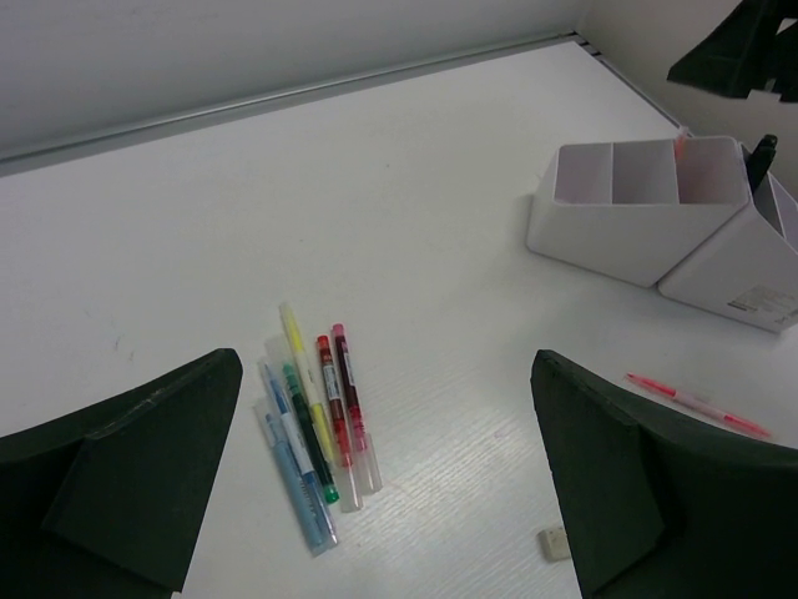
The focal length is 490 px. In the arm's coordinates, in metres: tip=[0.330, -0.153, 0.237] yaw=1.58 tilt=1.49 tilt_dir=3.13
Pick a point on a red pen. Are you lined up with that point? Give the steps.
Red pen: at (350, 496)
Spot straight below the gripper: (341, 517)
Gap right in the picture ≈ 0.006 m
Gap up in the picture ≈ 0.014 m
Picture right, in the arm's axes = (cos(yaw), sin(yaw)) = (cos(1.58), sin(1.58)) = (-0.009, 1.000)
Picture up, in the arm's axes = (-sin(yaw), cos(yaw)) = (-1.000, -0.009)
Move = gap right × picture right + gap up × picture up = 0.006 × (-0.009, 1.000) + 0.014 × (-1.000, -0.009) = (-0.014, 0.006) m
New position = tip + move = (0.330, -0.153) + (-0.014, 0.006) = (0.316, -0.147) m
Distance to move = √((-0.014)² + 0.006²) = 0.015 m
Lined up (within 0.02 m)? 0.015 < 0.02, so yes
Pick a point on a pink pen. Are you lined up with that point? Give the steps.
Pink pen: at (688, 399)
Spot straight below the gripper: (341, 517)
Gap right in the picture ≈ 0.307 m
Gap up in the picture ≈ 0.105 m
Picture right, in the arm's axes = (cos(yaw), sin(yaw)) = (cos(1.58), sin(1.58)) = (-0.009, 1.000)
Picture up, in the arm's axes = (-sin(yaw), cos(yaw)) = (-1.000, -0.009)
Move = gap right × picture right + gap up × picture up = 0.307 × (-0.009, 1.000) + 0.105 × (-1.000, -0.009) = (-0.108, 0.306) m
New position = tip + move = (0.330, -0.153) + (-0.108, 0.306) = (0.222, 0.153) m
Distance to move = √((-0.108)² + 0.306²) = 0.324 m
Lined up (within 0.02 m)? 0.324 ≥ 0.02, so no
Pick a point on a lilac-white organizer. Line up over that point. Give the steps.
Lilac-white organizer: at (621, 211)
Spot straight below the gripper: (341, 517)
Gap right in the picture ≈ 0.229 m
Gap up in the picture ≈ 0.243 m
Picture right, in the arm's axes = (cos(yaw), sin(yaw)) = (cos(1.58), sin(1.58)) = (-0.009, 1.000)
Picture up, in the arm's axes = (-sin(yaw), cos(yaw)) = (-1.000, -0.009)
Move = gap right × picture right + gap up × picture up = 0.229 × (-0.009, 1.000) + 0.243 × (-1.000, -0.009) = (-0.245, 0.227) m
New position = tip + move = (0.330, -0.153) + (-0.245, 0.227) = (0.085, 0.074) m
Distance to move = √((-0.245)² + 0.227²) = 0.334 m
Lined up already (within 0.02 m)? 0.334 ≥ 0.02, so no
